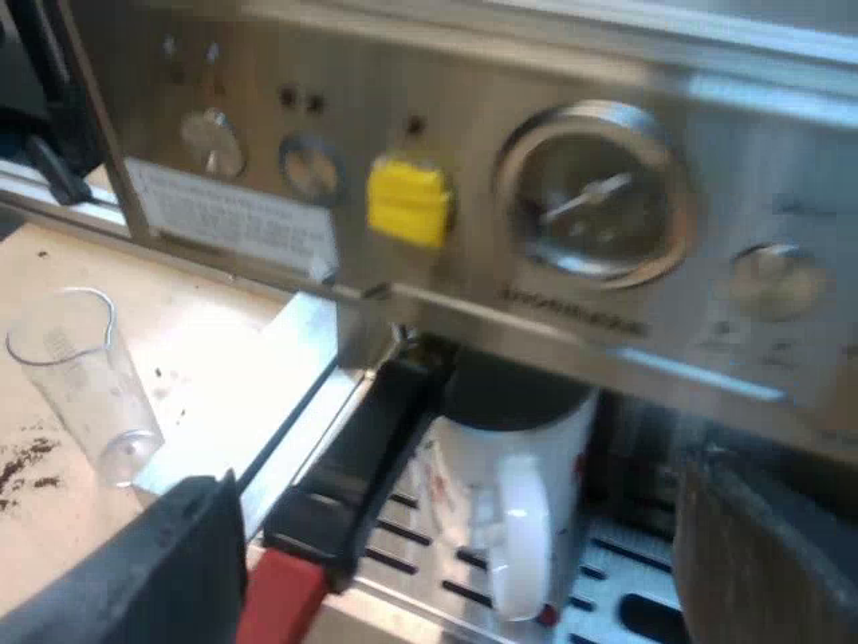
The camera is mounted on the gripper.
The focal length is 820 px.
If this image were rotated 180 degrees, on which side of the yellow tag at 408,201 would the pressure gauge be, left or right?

Left

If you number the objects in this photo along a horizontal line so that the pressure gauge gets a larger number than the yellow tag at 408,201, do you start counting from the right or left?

Left

